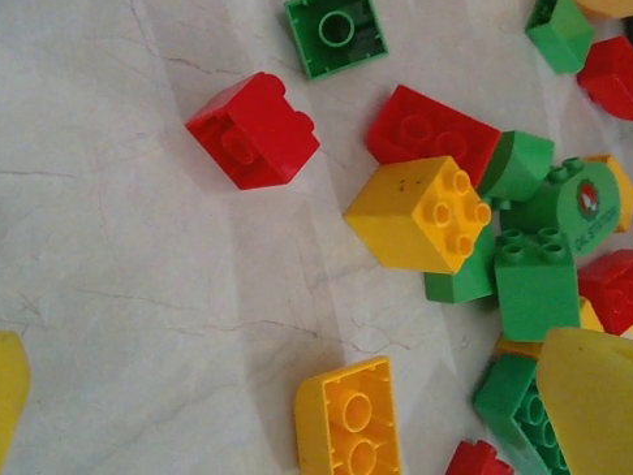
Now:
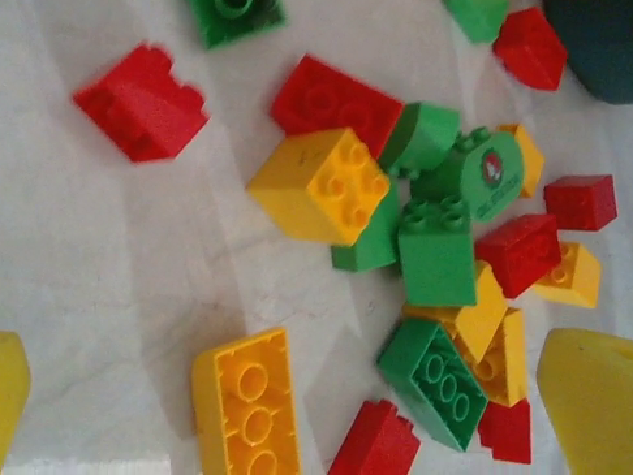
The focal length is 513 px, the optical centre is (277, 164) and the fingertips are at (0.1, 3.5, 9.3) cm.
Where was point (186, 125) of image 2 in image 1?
[300, 150]
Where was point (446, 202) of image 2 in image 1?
[543, 233]
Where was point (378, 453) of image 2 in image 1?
out of view
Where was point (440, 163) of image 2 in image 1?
[534, 193]
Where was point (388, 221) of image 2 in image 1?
[484, 252]
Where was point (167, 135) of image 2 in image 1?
[281, 160]
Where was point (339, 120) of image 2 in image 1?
[435, 148]
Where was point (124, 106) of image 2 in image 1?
[240, 131]
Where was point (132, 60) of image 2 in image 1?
[250, 85]
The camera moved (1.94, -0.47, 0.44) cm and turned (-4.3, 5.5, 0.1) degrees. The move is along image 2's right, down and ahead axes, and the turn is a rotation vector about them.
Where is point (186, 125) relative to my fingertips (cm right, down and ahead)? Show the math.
Same point in image 1: (300, 150)
Lens distortion: small
With the camera's turn undone = (300, 150) rotated by (4.3, -5.5, -0.1) degrees = (251, 111)
Shift in x = 251 − 186 = 65 px
Pixels from centre = 251 − 277 = -26 px
Depth = (focal length × move right − pixels from centre × move ahead) ÷ shift = (513 × 1.94 − (-26) × 0.44) ÷ 65 = (995.22 − (-11.44)) ÷ 65 = 1006.66 ÷ 65 = 15.5 cm
Right of the camera = (x − centre x) × depth ÷ focal length = (186 − 277) × 15.5 ÷ 513 = -2.7 cm
Down from the camera = (y − centre y) × depth ÷ focal length = (125 − 164) × 15.5 ÷ 513 = -1.2 cm
From the fingertips = (right, down, depth) − fingertips = (-2.7, -1.2, 15.5) − (0.1, 3.5, 9.3) = (-2.8, -4.7, 6.2) cm
Would closing now pinch that exact spot? no
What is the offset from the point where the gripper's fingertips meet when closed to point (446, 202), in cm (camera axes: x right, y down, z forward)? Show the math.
Same point in image 1: (543, 233)
Lens distortion: small
With the camera's turn undone = (543, 233) rotated by (4.3, -5.5, -0.1) degrees = (482, 192)
Shift in x = 482 − 446 = 36 px
Pixels from centre = 482 − 277 = 205 px
Depth = (focal length × move right − pixels from centre × move ahead) ÷ shift = (513 × 1.94 − 205 × 0.44) ÷ 36 = (995.22 − 90.2) ÷ 36 = 905.02 ÷ 36 = 25.1 cm
Right of the camera = (x − centre x) × depth ÷ focal length = (446 − 277) × 25.1 ÷ 513 = 8.3 cm
Down from the camera = (y − centre y) × depth ÷ focal length = (202 − 164) × 25.1 ÷ 513 = 1.9 cm
From the fingertips = (right, down, depth) − fingertips = (8.3, 1.9, 25.1) − (0.1, 3.5, 9.3) = (8.2, -1.6, 15.8) cm
Would closing now pinch that exact spot? no
